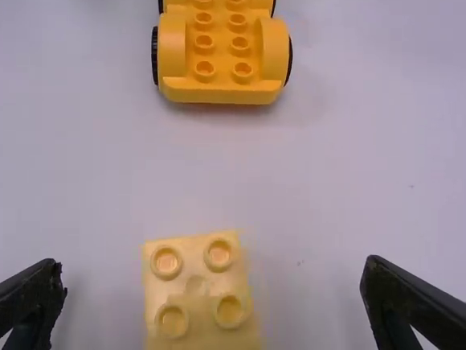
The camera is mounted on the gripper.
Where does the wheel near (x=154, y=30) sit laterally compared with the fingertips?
2.5 cm to the left.
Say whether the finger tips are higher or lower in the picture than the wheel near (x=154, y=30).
Lower.
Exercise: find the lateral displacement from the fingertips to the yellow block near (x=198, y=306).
0.4 cm to the left.
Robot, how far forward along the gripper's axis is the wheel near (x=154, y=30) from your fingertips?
~7.5 cm.
